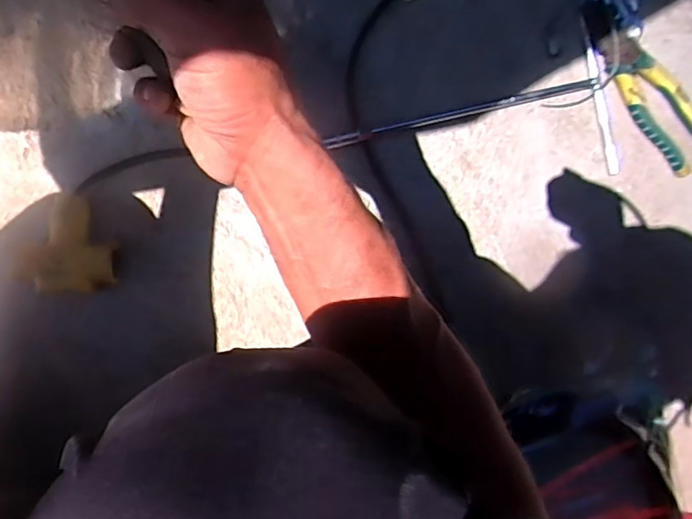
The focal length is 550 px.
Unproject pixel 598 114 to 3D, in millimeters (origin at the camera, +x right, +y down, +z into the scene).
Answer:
(257, -147, 562)

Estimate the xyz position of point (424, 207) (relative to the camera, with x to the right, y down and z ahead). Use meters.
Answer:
(0.079, -0.052, 0.552)

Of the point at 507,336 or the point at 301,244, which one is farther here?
the point at 507,336

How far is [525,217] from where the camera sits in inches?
22.05

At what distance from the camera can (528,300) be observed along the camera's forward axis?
1.855 feet

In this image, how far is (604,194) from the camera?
57.7cm

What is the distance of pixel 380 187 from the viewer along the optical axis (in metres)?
0.54

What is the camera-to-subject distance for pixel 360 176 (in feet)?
1.75

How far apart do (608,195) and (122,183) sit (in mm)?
488

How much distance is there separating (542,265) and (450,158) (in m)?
0.14

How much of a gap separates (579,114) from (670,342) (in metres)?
0.25

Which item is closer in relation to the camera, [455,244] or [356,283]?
[356,283]

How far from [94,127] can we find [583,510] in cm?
61.3

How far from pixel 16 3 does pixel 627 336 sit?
670 millimetres

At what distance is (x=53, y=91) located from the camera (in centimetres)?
50.2

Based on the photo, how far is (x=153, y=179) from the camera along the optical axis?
516mm

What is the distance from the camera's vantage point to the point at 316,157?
0.27 m

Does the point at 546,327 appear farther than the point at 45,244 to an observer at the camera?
Yes

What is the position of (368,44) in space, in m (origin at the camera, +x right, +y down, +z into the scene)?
(0.022, -0.207, 0.526)

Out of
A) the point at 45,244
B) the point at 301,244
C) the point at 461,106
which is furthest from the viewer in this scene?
the point at 461,106

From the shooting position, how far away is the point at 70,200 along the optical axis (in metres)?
0.49

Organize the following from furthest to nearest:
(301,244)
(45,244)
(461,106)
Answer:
(461,106)
(45,244)
(301,244)

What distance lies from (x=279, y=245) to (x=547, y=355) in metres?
0.38
